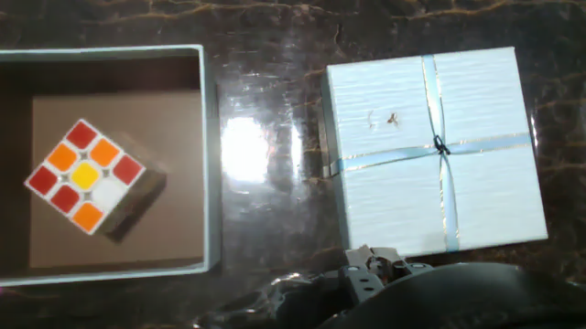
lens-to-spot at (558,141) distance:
0.340 m.
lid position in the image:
(430,150)
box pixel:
(210,164)
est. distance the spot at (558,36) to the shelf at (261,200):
Shelf not found.
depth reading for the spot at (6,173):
0.306 m.
